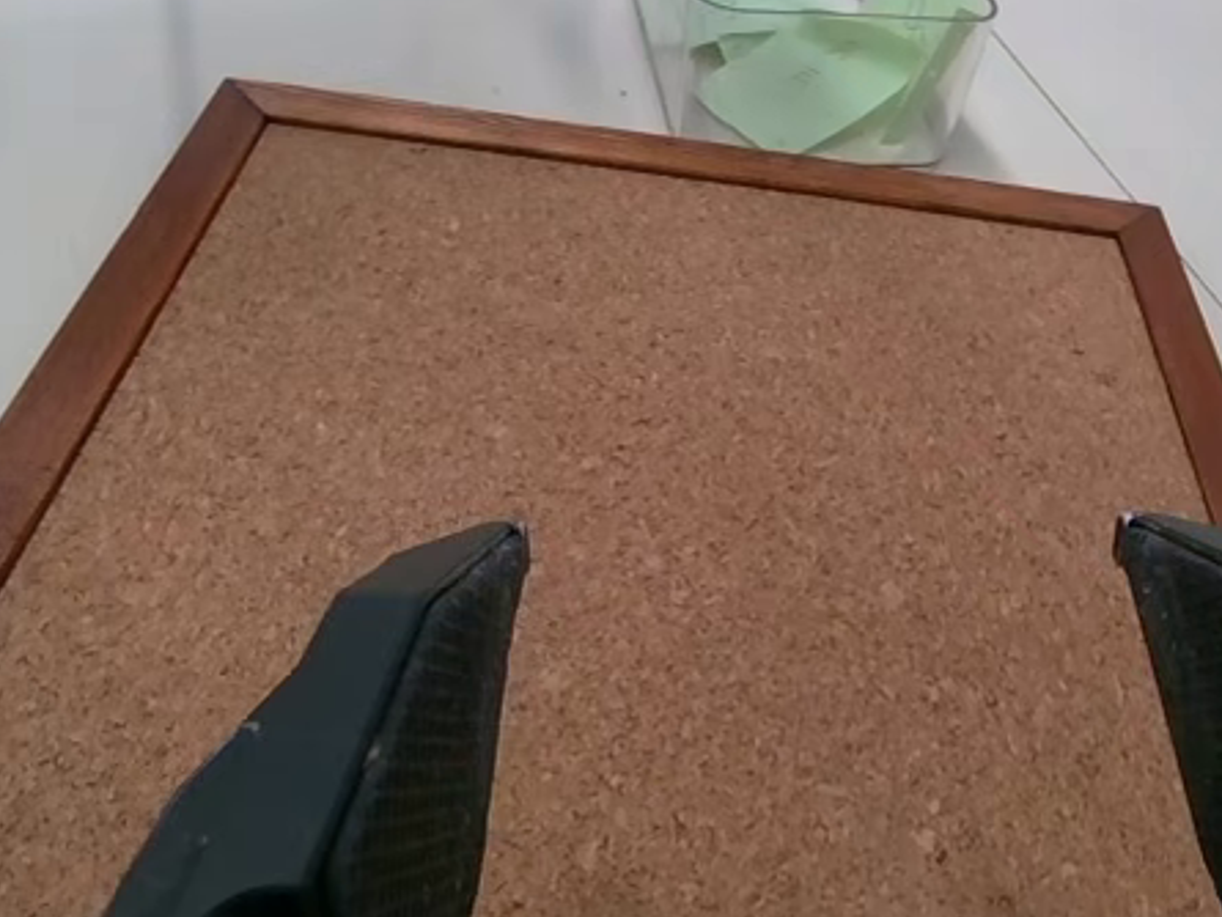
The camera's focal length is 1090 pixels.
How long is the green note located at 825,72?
2.3 inches
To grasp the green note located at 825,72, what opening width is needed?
1.5 inches
